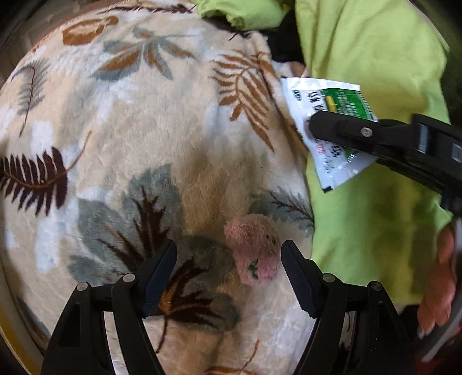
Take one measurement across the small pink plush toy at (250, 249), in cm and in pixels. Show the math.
Actual size: about 3.8 cm
Endpoints: (233, 256), (279, 240)
Size in pixels = sqrt((279 - 233)^2 + (256 - 240)^2) = 49 px
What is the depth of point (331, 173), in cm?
10.3
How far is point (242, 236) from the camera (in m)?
0.13
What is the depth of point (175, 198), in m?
0.14
